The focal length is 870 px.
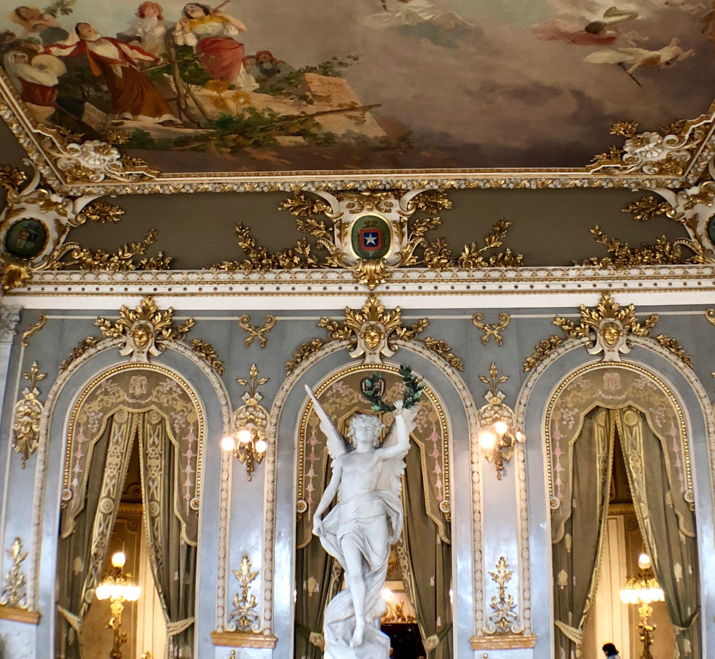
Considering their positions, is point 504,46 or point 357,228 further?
point 357,228

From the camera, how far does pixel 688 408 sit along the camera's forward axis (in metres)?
11.4

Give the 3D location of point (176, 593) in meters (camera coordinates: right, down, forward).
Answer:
(-2.31, 3.37, 11.06)

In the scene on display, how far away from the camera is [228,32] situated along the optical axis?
9.66 metres

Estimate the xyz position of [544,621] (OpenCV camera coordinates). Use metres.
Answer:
(2.33, 3.63, 10.66)

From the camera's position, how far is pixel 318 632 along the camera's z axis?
10.7 metres

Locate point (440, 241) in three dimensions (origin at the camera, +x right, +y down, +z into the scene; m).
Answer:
(1.16, -1.22, 12.23)

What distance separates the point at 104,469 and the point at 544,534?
5.85m

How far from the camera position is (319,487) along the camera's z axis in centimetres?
1134

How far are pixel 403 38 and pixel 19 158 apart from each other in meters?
5.42

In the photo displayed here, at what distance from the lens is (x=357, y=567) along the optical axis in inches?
328

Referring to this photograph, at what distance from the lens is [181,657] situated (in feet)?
35.5

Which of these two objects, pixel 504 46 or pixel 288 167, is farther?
pixel 288 167

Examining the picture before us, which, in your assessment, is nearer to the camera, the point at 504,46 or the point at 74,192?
the point at 504,46

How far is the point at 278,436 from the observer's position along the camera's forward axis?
38.0ft

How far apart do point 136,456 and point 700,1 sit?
1129 cm

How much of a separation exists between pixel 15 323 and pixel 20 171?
206 centimetres

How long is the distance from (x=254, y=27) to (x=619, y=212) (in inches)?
223

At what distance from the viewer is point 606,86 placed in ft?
34.3

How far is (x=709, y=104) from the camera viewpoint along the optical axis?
10683 mm

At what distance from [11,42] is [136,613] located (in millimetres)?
10379
